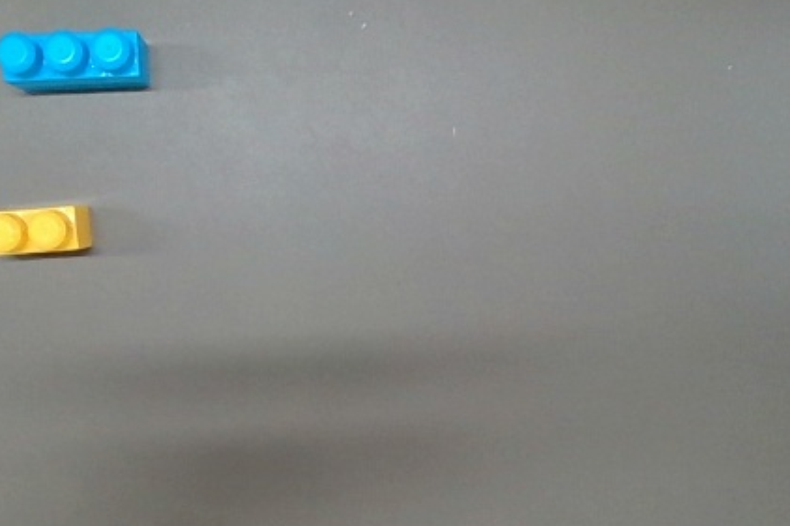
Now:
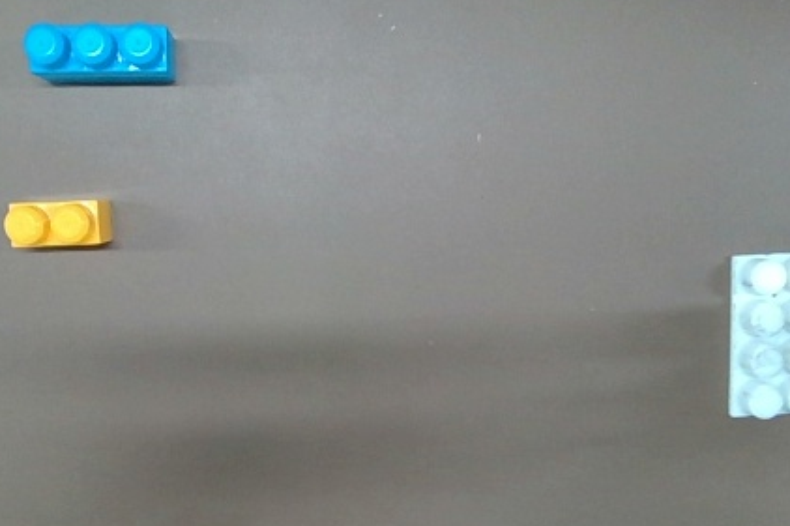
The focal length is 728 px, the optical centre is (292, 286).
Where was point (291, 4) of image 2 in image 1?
[261, 5]
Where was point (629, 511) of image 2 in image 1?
[621, 502]
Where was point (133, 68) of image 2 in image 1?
[105, 74]
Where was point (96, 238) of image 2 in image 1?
[74, 244]
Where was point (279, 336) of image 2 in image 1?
[262, 336]
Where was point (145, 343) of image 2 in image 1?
[128, 347]
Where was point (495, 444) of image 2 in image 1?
[482, 438]
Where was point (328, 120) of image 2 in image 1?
[303, 119]
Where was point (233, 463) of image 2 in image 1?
[219, 465]
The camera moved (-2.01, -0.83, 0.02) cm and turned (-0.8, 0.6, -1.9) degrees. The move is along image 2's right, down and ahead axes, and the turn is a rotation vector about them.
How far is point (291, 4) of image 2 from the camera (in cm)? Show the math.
Same point in image 1: (261, 5)
Lens distortion: small
Without the rotation = (261, 5) rotated by (0.8, -0.6, 1.9) degrees = (263, -8)
Disparity in x = 263 - 291 = -28 px
Pixels from centre = 263 - 292 = -29 px
Depth = (focal length * move right - pixels from centre * move ahead) / disparity = (728 * (-2.01) - (-29) * 0.02) / (-28) = (-1463.28 - (-0.58)) / (-28) = -1462.7 / (-28) = 52.2 cm
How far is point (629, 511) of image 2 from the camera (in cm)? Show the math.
Same point in image 1: (621, 502)
Lens distortion: small
Without the rotation = (621, 502) rotated by (0.8, -0.6, 1.9) degrees = (603, 501)
Disparity in x = 603 - 629 = -26 px
Pixels from centre = 603 - 292 = 311 px
Depth = (focal length * move right - pixels from centre * move ahead) / disparity = (728 * (-2.01) - 311 * 0.02) / (-26) = (-1463.28 - 6.22) / (-26) = -1469.5 / (-26) = 56.5 cm
